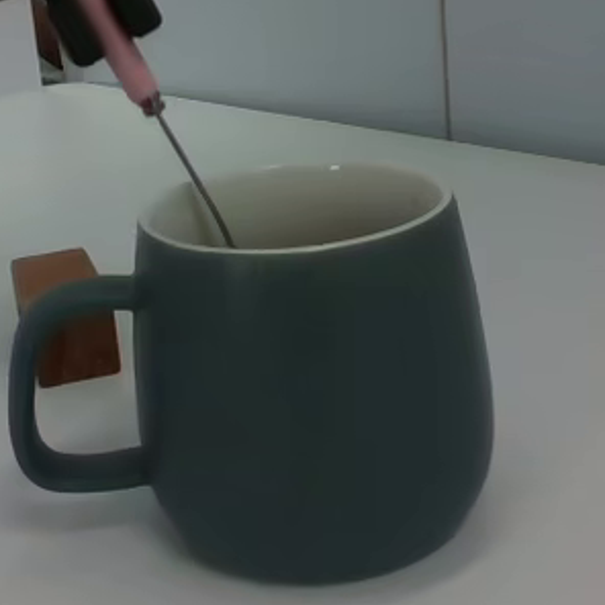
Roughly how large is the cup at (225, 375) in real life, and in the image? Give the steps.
Actual span ≈ 11.8 cm
Opposite edges: (11, 375), (487, 375)
Apparent span = 487 - 11 = 476 px
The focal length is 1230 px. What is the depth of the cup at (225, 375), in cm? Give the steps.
Depth = focal length × actual span / apparent span = 1230 × 11.8 / 476 = 30.5 cm
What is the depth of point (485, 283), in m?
0.484
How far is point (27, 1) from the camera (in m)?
0.968
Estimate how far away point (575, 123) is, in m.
0.632
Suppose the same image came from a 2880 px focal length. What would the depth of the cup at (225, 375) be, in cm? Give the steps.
Depth = focal length × actual span / apparent span = 2880 × 11.8 / 476 = 71.4 cm
